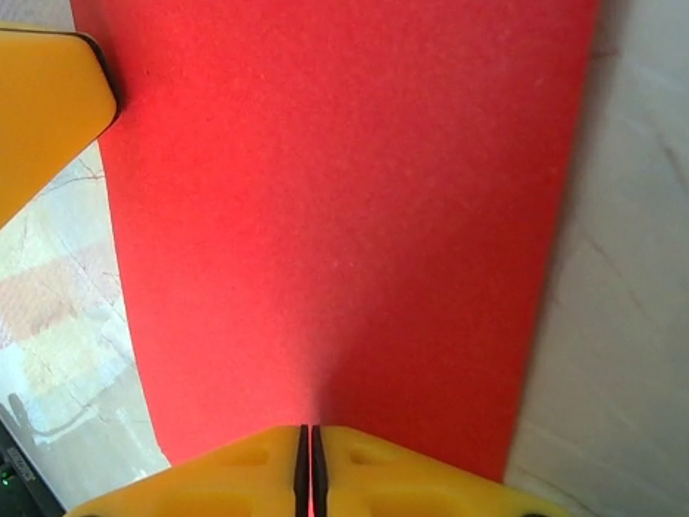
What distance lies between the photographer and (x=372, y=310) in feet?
0.253

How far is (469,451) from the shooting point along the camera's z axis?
0.074m

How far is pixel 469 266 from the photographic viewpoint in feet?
0.207

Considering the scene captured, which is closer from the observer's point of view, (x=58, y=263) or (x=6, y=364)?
(x=58, y=263)

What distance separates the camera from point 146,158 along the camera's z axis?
0.104 meters

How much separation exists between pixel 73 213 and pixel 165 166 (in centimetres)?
5.9

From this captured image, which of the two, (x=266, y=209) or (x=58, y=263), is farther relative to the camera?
(x=58, y=263)

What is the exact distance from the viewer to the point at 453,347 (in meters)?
0.070

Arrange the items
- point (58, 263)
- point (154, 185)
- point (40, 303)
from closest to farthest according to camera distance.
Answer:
point (154, 185) → point (58, 263) → point (40, 303)

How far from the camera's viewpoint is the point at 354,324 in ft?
0.266

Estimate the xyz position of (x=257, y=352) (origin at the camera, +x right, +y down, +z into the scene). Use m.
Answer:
(-0.016, 0.017, 0.104)

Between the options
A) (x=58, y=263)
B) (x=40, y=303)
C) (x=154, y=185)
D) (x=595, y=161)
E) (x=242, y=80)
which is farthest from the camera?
(x=40, y=303)

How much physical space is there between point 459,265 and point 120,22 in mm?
70

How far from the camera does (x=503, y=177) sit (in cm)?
5.6

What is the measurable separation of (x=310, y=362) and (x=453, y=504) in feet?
0.105

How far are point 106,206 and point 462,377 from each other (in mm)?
91

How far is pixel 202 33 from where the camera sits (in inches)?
3.09

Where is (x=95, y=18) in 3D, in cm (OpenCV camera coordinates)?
(-4.4, -4.2, 9.8)

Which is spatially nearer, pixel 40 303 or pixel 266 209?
pixel 266 209

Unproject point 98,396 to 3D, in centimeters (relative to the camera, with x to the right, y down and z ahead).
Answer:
(-8.6, 4.8, 19.7)

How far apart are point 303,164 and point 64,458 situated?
292 millimetres

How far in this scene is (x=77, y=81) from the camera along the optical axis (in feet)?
0.299
